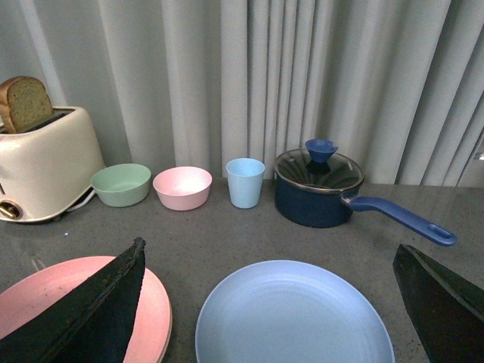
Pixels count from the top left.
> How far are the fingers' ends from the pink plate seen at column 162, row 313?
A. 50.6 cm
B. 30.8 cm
B
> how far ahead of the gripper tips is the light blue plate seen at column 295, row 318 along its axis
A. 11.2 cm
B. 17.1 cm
B
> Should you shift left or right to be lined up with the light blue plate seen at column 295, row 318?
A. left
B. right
B
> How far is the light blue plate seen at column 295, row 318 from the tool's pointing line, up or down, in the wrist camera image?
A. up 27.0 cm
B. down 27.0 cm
B
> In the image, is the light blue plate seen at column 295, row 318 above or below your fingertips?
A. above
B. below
B
